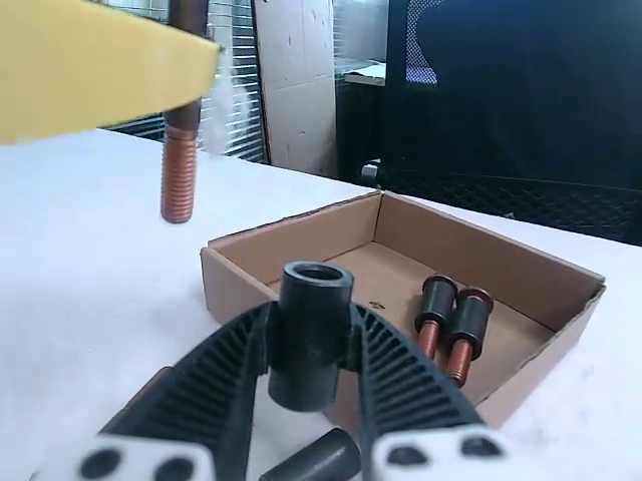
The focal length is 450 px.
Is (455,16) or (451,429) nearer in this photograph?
(451,429)

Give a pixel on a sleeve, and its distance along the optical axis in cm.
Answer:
(313, 336), 11.5 cm

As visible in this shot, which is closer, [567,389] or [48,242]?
[567,389]

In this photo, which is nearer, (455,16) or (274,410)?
(274,410)

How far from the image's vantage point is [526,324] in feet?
0.837

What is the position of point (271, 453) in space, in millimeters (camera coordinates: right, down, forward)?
(-24, 86, 183)

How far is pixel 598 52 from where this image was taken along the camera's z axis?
54.2 centimetres

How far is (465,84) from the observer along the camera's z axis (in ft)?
2.030

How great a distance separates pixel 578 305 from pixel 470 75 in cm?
45.5

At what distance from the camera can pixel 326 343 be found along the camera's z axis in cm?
11.6

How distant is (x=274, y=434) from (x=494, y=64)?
563mm

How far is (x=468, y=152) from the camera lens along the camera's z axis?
0.649m

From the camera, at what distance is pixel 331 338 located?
0.381 ft

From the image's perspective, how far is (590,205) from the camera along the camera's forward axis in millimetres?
612

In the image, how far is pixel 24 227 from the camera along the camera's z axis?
361mm

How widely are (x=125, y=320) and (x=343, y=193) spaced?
0.842 feet

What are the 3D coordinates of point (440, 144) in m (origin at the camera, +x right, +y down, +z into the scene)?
(0.159, -0.140, 0.660)

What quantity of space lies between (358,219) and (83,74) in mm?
245
